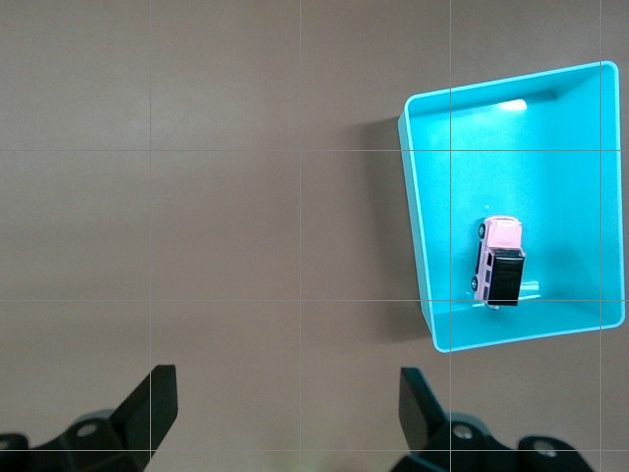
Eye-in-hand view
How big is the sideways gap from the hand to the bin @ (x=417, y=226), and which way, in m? 0.144 m right
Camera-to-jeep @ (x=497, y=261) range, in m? 0.515 m
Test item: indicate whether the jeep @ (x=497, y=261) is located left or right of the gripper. Right
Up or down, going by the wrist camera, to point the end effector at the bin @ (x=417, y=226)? Up
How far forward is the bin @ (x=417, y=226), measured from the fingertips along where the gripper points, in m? 0.336 m
